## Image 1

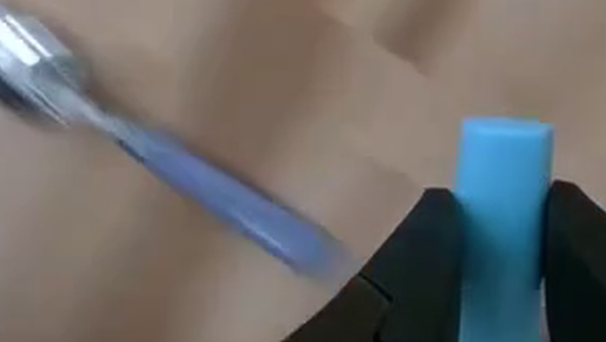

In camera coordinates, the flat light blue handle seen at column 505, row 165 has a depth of 90 mm.
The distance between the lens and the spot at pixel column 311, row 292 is 283 mm.
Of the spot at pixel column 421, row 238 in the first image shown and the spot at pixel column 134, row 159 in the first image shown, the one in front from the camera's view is the spot at pixel column 421, row 238 in the first image shown.
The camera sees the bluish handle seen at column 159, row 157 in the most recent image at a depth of 272 mm.
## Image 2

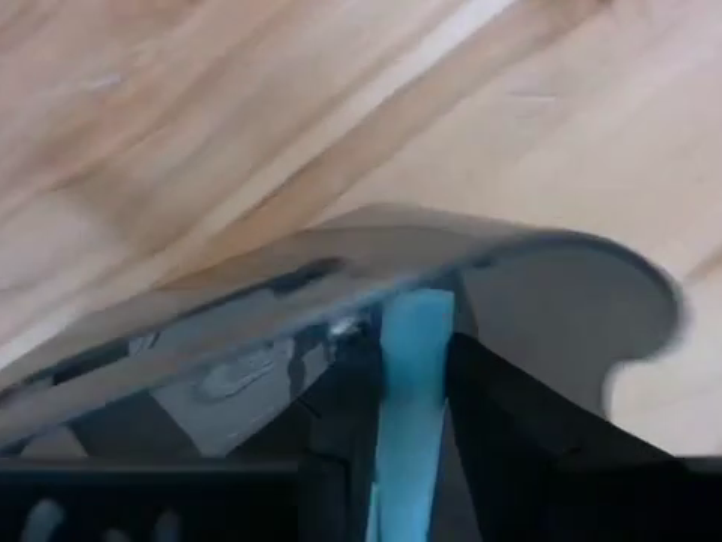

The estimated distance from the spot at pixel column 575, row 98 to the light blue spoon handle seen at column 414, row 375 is 94 mm.
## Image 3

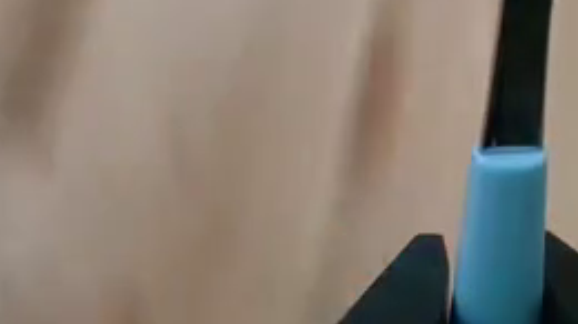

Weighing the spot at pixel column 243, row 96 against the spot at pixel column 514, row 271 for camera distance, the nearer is the spot at pixel column 514, row 271.
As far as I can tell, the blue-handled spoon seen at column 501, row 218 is 82 mm from the camera.
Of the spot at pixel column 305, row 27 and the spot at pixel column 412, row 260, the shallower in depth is the spot at pixel column 412, row 260.
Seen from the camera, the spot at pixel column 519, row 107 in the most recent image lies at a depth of 83 mm.
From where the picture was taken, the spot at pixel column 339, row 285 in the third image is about 238 mm away.
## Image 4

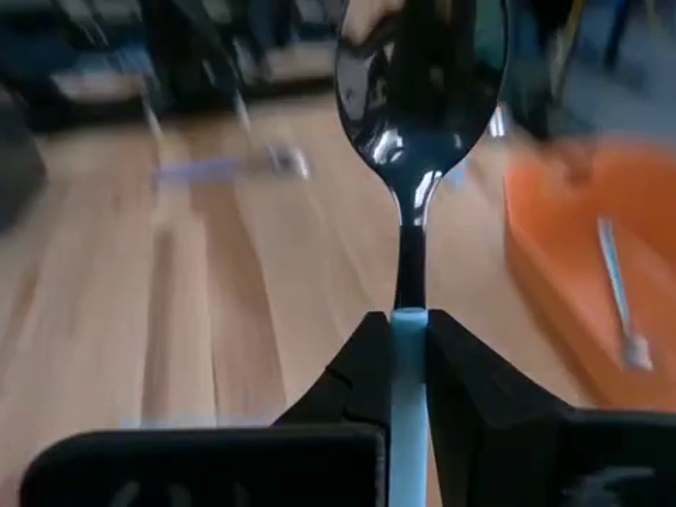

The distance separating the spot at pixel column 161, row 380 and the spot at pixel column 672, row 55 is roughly 3962 mm.
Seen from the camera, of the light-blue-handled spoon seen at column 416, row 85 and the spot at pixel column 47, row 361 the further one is the spot at pixel column 47, row 361.
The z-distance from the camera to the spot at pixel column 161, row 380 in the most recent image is 304 mm.
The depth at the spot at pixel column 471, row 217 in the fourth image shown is 420 mm.
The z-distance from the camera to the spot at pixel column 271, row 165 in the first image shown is 273 mm.
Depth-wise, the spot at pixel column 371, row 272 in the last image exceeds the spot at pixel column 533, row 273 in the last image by 63 mm.
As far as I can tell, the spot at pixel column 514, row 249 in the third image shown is 82 mm from the camera.
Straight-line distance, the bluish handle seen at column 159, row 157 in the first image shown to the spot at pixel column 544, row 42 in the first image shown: 154 mm.
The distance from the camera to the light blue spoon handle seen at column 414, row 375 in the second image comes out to 92 mm.
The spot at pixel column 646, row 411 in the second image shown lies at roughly 172 mm from the camera.
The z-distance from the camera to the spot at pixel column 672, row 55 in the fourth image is 3047 mm.
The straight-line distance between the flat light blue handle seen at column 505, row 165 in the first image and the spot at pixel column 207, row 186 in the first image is 193 mm.
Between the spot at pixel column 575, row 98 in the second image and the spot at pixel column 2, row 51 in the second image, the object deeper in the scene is the spot at pixel column 575, row 98 in the second image.
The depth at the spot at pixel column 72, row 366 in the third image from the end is 136 mm.
